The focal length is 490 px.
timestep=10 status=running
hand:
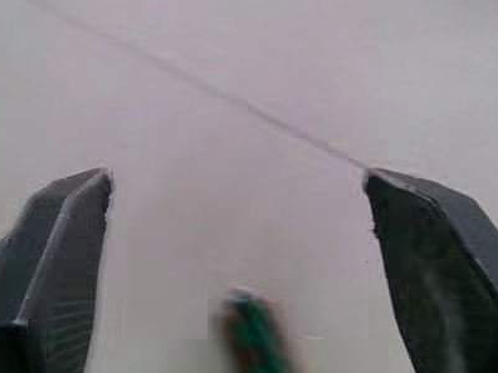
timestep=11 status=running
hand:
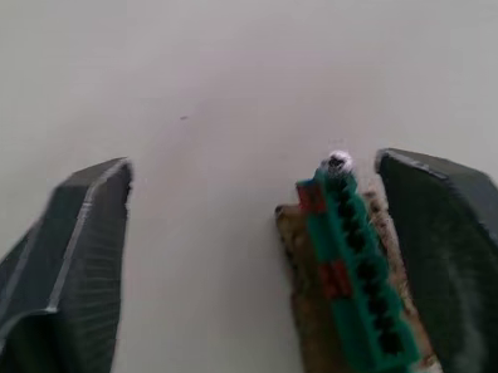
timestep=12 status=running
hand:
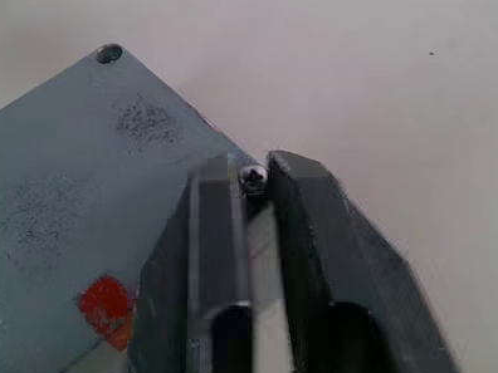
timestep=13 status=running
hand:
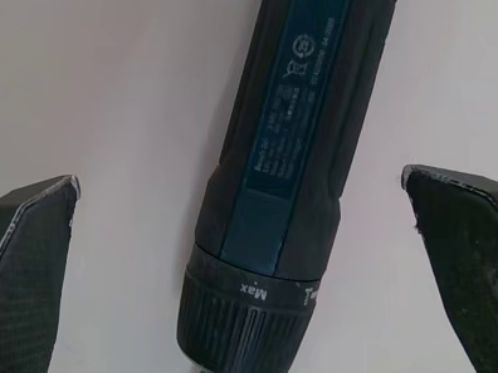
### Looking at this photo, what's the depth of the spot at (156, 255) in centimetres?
Maybe 15.7 cm.

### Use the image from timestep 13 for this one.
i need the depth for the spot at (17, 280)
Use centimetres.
About 6.9 cm from the camera.

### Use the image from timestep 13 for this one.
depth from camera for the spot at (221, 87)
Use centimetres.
Its depth is about 15.2 cm.

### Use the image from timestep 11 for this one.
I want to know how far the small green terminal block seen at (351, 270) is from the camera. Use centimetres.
10.9 cm.

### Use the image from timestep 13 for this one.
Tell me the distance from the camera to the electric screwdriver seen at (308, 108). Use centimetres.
Maybe 12.7 cm.

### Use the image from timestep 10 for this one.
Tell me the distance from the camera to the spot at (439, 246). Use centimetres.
Roughly 7.4 cm.

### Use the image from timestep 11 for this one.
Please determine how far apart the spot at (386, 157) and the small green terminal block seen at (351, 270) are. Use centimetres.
Around 2.5 cm.

